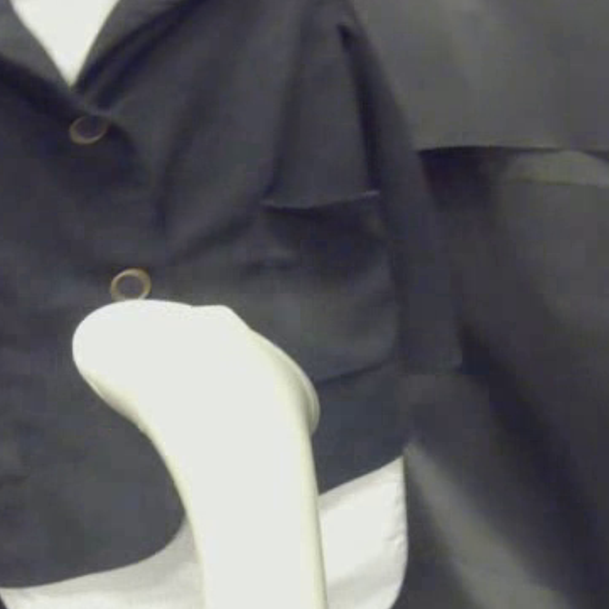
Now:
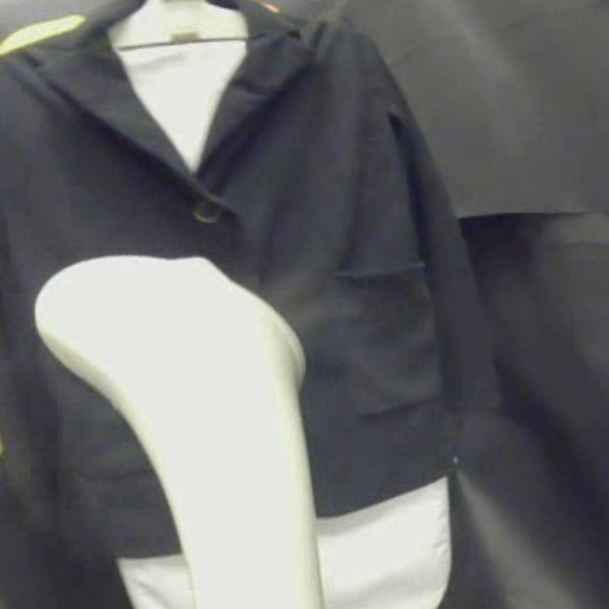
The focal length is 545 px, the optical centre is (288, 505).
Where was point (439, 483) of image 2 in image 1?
[394, 464]
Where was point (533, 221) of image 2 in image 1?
[499, 155]
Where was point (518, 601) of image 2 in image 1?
[466, 566]
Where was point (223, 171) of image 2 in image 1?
[114, 79]
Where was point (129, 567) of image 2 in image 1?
[12, 597]
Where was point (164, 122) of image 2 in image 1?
[43, 33]
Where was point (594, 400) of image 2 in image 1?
[559, 356]
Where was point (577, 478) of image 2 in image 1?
[534, 441]
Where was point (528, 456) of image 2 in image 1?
[476, 414]
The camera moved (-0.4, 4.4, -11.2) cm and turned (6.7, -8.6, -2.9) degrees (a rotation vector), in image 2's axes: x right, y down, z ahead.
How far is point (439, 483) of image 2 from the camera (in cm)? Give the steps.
Same point in image 1: (394, 464)
Lens distortion: too large to triangulate
Estimated depth ~ 52.4 cm
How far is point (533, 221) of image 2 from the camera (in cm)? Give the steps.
Same point in image 1: (499, 155)
Lens distortion: too large to triangulate
Estimated depth ~ 57.8 cm
